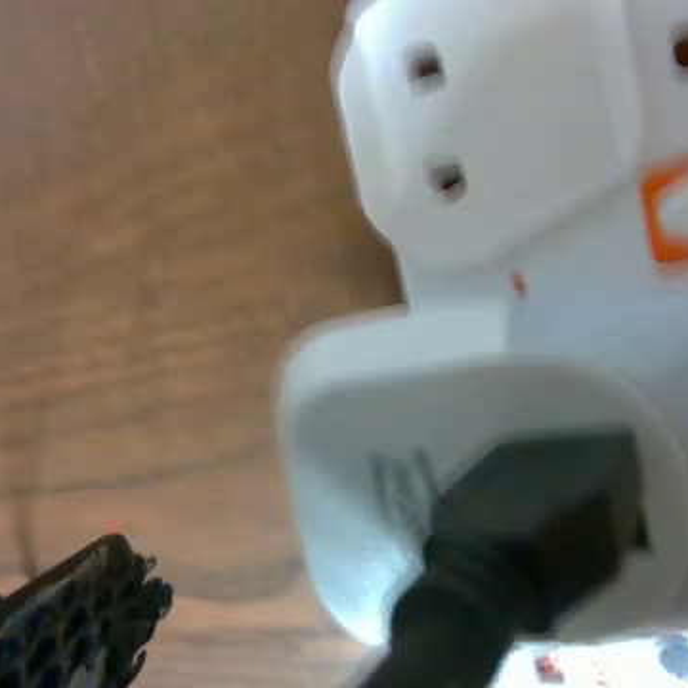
What offset, measured in the gripper's frame, separates the fingertips from the plug at (488, 88) (inches)?
right 0.4 in, up 2.6 in, forward 1.3 in
